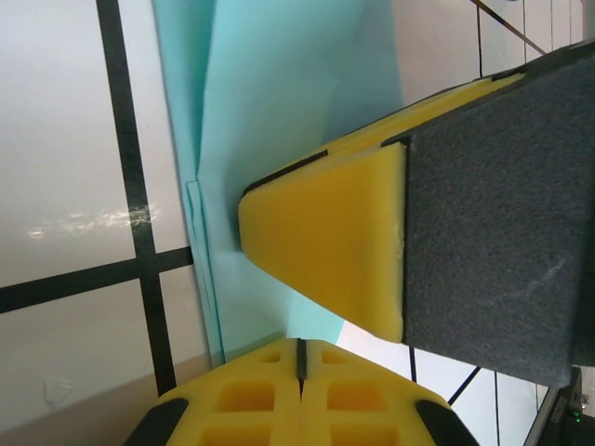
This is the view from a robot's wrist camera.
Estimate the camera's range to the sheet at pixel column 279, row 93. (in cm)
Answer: approximately 9.7 cm
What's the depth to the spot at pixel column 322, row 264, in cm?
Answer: approximately 6.9 cm
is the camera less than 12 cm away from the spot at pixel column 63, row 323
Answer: yes
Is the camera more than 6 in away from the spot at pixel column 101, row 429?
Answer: no
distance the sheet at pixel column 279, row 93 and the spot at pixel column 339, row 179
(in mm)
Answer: approximately 46 mm
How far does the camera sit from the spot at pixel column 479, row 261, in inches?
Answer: approximately 2.4 in
